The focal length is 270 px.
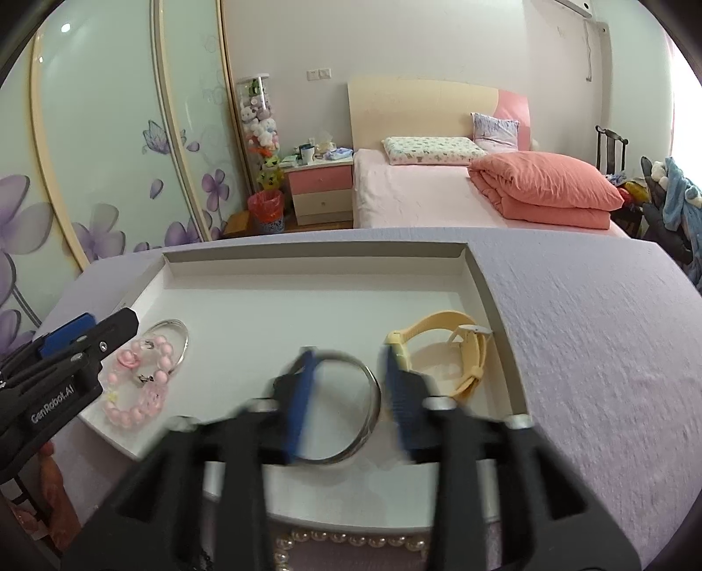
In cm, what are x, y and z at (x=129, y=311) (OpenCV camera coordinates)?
(-13.4, 1.6, 12.3)

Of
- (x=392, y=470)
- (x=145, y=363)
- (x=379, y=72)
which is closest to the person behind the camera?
(x=392, y=470)

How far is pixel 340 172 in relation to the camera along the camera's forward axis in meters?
1.705

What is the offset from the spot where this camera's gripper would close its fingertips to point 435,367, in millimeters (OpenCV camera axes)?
(55, 18, 38)

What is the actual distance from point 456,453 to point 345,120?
2.134 m

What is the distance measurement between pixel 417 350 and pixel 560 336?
4.97 inches

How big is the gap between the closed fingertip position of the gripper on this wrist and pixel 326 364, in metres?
0.054

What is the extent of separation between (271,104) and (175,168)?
99.6cm

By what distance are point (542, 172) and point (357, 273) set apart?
3.493ft

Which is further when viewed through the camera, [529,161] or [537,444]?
[529,161]

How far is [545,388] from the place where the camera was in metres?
0.140

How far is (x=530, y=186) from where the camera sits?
32.33 inches

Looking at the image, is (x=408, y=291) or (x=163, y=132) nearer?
(x=408, y=291)

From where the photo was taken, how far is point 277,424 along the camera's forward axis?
0.239 feet

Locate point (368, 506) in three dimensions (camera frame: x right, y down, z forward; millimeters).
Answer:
(9, 112, 103)

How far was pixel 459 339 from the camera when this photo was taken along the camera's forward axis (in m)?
0.181

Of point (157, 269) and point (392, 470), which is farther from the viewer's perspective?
point (157, 269)

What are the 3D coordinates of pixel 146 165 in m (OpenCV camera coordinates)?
(-0.932, -0.547, 0.890)

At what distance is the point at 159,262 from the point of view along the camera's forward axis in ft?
0.835

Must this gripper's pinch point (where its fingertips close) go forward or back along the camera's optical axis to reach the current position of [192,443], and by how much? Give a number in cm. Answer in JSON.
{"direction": "back", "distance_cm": 7.1}

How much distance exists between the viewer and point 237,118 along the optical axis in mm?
1662

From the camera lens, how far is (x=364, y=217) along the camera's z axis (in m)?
1.056

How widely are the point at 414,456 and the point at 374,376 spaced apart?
0.103 m

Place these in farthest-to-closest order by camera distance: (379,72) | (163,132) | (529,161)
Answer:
(379,72)
(163,132)
(529,161)

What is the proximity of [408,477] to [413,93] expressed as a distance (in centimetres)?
212.9

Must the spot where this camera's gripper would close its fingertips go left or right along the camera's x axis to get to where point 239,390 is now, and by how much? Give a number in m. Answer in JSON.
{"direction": "left", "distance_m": 0.076}

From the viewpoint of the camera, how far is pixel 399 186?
1.263 m
